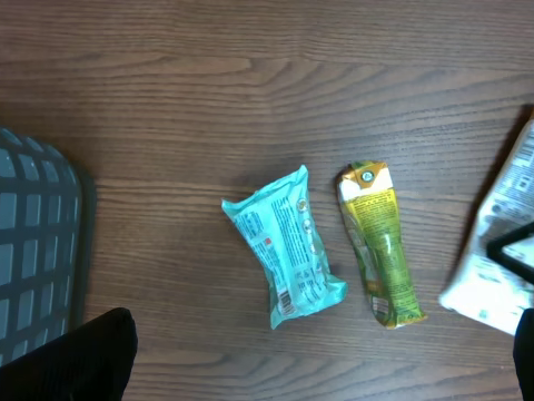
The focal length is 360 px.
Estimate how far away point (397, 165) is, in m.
0.34
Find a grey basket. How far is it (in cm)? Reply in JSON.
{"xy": [26, 193], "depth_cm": 24.1}
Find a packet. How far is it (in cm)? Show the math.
Location: (270, 217)
Opposite edges: (264, 187), (315, 312)
Span in pixels = sqrt((315 - 264)^2 + (312 - 187)^2) = 135 px
Physical span ≈ 11.8 cm
Depth = focal length * physical span / span in pixels = 360 * 11.8 / 135 = 31.5 cm
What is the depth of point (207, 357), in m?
0.35
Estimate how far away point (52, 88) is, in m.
0.35
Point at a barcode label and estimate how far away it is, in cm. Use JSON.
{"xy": [525, 152], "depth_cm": 30.8}
